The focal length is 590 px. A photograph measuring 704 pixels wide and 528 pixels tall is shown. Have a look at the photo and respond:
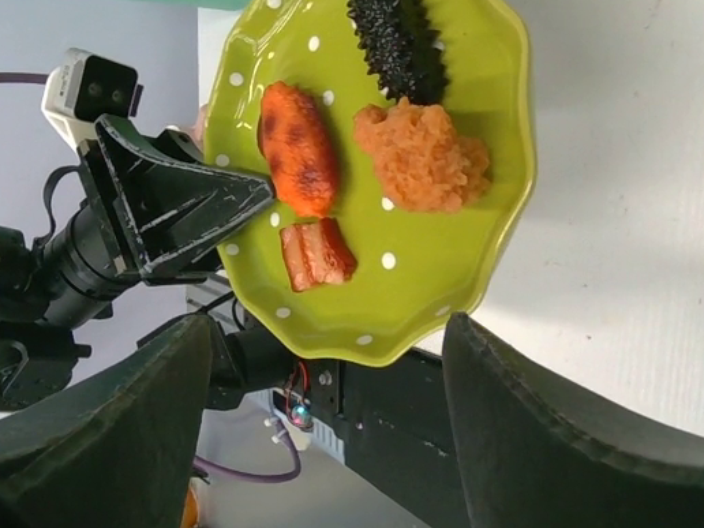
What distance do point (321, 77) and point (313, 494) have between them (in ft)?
1.522

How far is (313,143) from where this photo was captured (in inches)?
10.42

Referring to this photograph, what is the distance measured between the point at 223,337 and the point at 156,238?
287 millimetres

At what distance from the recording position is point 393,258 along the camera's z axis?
257mm

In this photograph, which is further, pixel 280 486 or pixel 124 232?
pixel 280 486

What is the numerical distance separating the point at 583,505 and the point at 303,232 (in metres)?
0.221

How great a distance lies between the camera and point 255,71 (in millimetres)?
305

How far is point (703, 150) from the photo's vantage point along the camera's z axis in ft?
0.917

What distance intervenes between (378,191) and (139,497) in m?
0.186

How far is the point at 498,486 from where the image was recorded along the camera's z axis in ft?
0.337

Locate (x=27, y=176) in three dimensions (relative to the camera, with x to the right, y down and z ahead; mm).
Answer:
(-411, -110, 726)

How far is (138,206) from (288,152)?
10.7 centimetres

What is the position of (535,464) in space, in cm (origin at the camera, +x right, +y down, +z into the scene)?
(2.6, 2.8, 8.5)

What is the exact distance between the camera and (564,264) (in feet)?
1.132

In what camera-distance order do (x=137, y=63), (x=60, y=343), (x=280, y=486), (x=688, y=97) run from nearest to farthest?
1. (x=688, y=97)
2. (x=60, y=343)
3. (x=280, y=486)
4. (x=137, y=63)

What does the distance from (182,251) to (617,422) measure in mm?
264

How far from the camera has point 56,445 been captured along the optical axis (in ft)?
0.225

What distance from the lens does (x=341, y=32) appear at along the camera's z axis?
26.7 centimetres

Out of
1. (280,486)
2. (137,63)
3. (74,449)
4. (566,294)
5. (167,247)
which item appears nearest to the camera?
(74,449)

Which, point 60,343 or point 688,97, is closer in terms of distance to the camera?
point 688,97

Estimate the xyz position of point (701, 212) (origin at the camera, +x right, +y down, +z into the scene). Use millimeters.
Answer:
(166, -25, 282)

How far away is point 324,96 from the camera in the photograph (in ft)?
0.908

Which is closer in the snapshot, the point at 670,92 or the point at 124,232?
the point at 670,92
